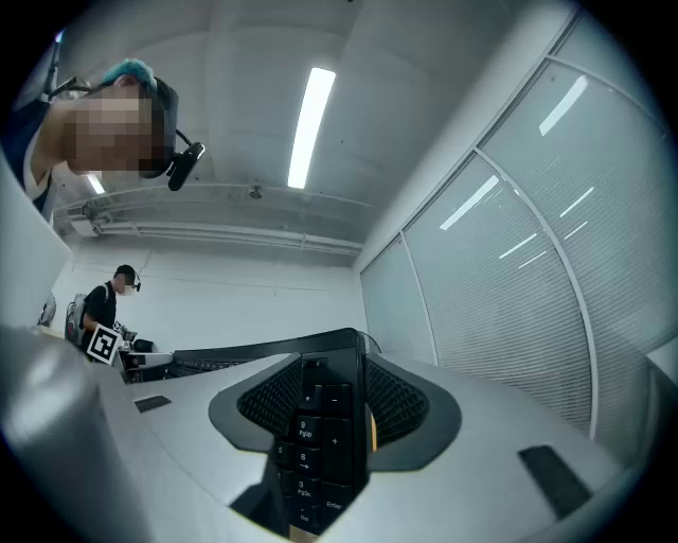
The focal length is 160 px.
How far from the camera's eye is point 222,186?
4.928ft

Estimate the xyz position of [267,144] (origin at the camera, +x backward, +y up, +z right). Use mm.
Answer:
(-1278, 1277, -720)

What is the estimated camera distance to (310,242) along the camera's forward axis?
5.711ft

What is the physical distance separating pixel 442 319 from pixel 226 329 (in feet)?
5.363

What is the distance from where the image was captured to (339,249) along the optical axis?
4.912ft

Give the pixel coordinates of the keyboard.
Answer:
(313, 424)

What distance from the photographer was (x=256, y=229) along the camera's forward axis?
154.6cm

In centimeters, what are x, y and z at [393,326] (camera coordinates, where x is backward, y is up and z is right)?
(-90.1, -32.3, 32.4)

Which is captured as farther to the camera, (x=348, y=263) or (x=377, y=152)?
(x=348, y=263)

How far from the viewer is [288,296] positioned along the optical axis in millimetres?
1519

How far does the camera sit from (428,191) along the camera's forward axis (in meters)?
0.658

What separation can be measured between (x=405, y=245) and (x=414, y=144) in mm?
561

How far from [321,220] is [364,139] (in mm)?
1029

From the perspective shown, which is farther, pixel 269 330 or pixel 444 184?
pixel 269 330

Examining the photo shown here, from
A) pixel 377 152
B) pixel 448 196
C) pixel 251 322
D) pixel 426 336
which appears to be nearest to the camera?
pixel 448 196

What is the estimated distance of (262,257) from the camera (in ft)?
5.044

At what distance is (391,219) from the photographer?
0.905m

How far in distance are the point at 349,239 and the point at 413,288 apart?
0.810 meters
